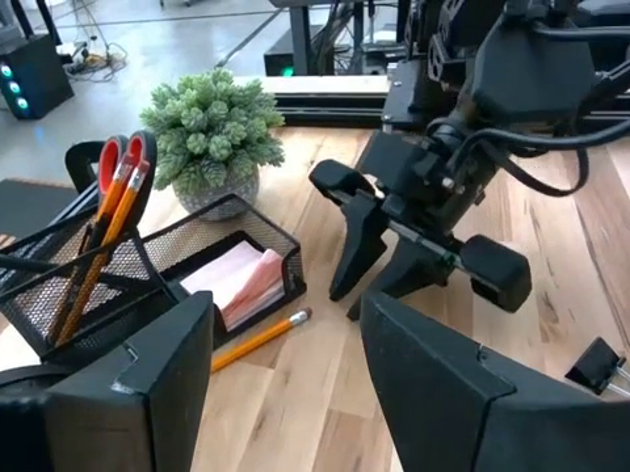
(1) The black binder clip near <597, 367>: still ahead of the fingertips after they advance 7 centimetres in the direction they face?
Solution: Yes
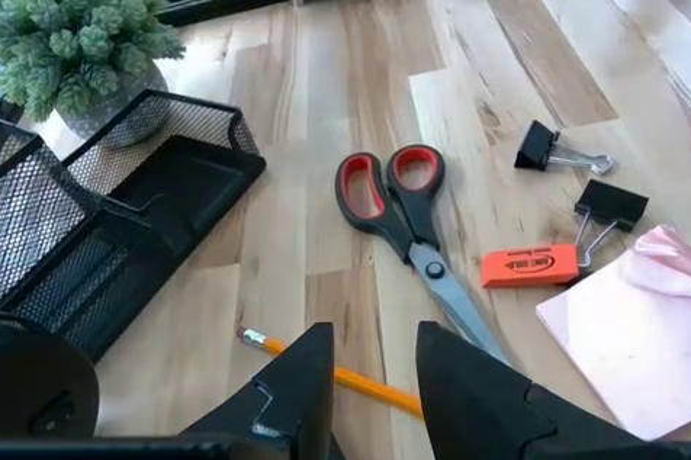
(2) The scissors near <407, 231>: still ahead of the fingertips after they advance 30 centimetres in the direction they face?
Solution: No
